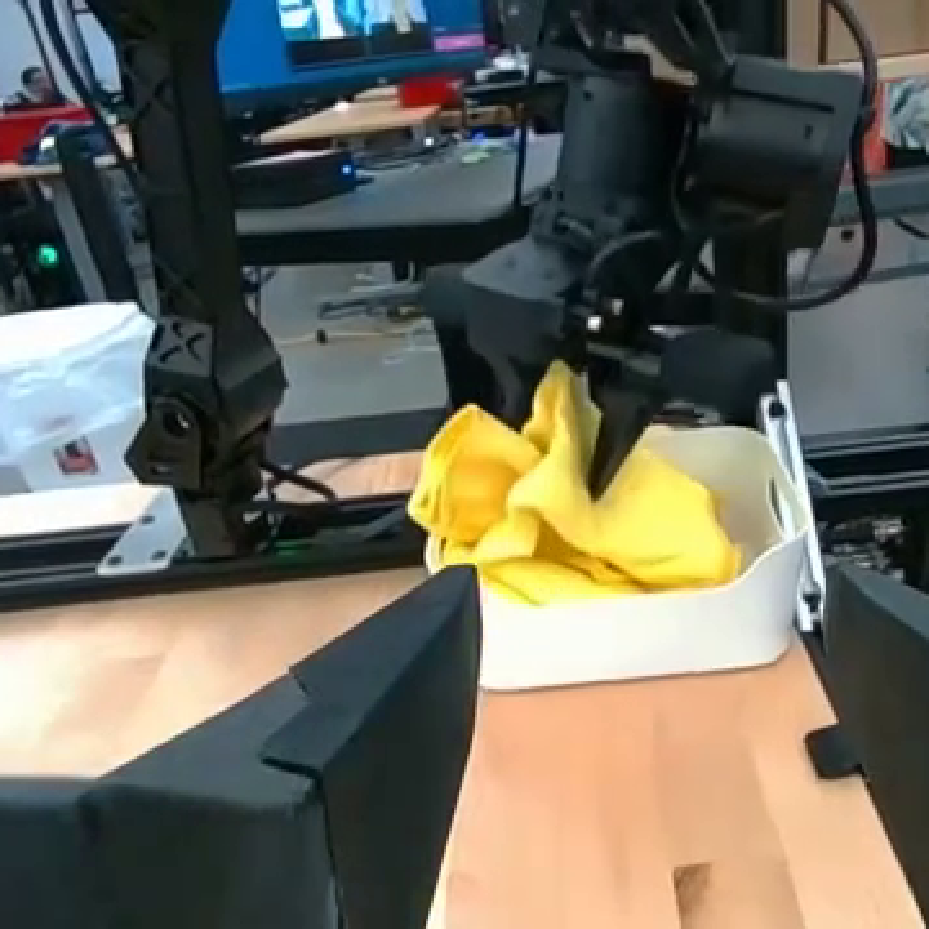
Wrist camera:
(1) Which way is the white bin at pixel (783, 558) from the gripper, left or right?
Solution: right
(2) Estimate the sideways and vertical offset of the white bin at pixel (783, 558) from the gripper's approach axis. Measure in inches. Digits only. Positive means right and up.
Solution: [3.6, -5.0]
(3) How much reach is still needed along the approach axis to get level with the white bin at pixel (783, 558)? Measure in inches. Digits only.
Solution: 11.1
